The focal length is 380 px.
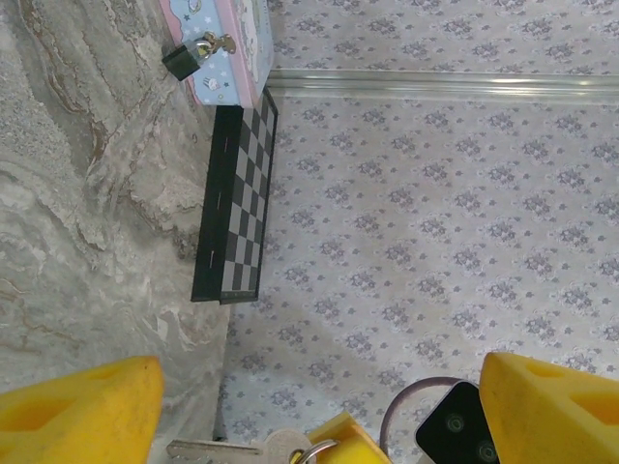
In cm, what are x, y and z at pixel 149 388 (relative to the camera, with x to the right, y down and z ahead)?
(-3.8, 3.6, 8.7)

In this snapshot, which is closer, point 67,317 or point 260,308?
point 67,317

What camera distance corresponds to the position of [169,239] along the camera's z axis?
434 millimetres

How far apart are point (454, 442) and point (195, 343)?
424mm

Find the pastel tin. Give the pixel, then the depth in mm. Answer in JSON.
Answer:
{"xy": [233, 43], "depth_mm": 401}

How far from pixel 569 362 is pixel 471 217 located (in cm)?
30.5

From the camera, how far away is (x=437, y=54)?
0.729m

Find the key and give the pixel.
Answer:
(218, 448)

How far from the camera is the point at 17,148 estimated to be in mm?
237

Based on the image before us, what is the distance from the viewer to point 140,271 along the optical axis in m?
0.381

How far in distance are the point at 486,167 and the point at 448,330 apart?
33.1cm

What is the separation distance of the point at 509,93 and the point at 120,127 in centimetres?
74.9

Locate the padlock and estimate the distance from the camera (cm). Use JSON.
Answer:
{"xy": [182, 60], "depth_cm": 39.5}

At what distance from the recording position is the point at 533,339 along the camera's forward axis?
0.676 meters

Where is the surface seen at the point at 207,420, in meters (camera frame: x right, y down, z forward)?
(-0.167, 0.292, 0.588)

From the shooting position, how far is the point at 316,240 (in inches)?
29.96

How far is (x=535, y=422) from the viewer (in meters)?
0.072

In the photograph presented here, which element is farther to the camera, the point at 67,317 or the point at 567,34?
the point at 567,34

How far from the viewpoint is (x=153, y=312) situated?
0.410 meters

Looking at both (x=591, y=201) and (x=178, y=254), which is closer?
(x=178, y=254)
